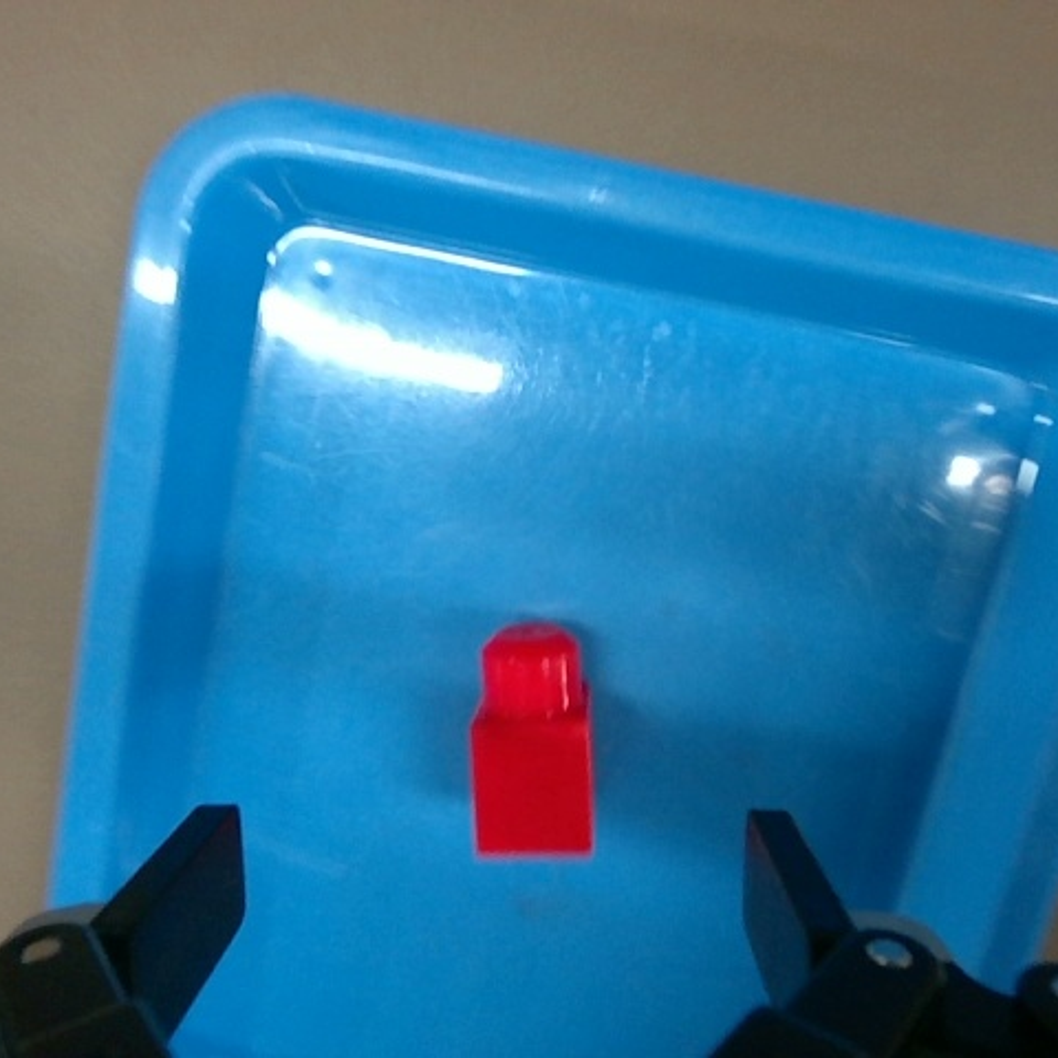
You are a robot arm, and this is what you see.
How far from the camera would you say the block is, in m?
0.221
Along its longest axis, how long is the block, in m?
0.062
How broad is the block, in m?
0.031
